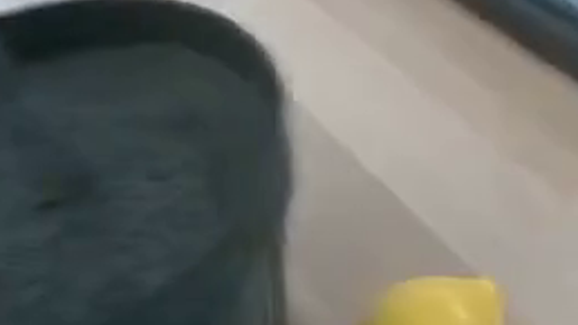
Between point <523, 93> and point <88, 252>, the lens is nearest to point <88, 252>.
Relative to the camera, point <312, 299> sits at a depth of 0.270m.
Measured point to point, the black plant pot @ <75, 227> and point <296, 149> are 0.143m apart.
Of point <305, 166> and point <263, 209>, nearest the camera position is point <263, 209>.
